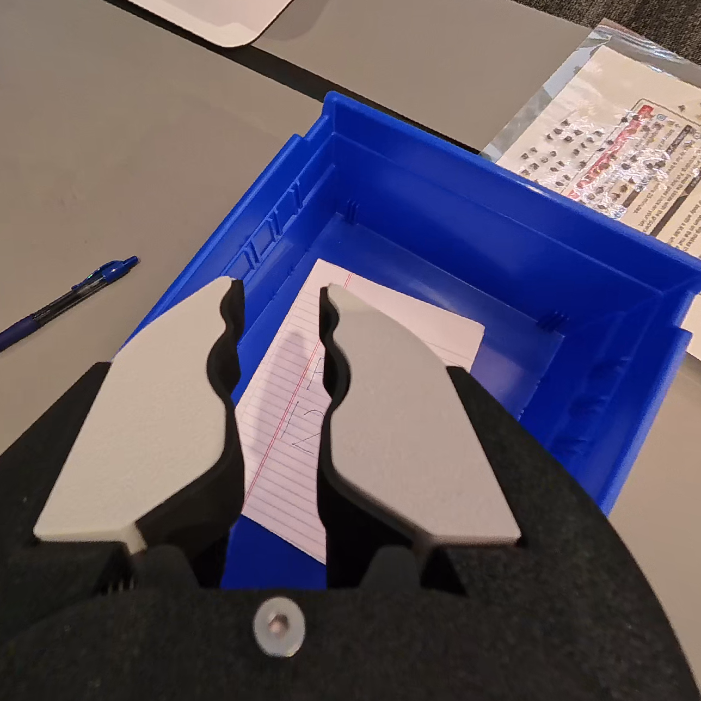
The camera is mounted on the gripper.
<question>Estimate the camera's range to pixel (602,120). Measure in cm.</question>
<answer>36.9 centimeters</answer>
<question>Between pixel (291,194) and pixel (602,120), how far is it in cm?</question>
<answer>26.9 centimeters</answer>
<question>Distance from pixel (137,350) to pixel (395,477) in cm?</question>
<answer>5.9 centimeters</answer>
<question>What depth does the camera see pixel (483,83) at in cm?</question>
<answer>37.5 centimeters</answer>
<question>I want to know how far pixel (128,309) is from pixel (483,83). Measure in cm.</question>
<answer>34.5 centimeters</answer>
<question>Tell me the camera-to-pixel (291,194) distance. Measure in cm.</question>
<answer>26.0 centimeters</answer>
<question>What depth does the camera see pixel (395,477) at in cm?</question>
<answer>7.4 centimeters</answer>
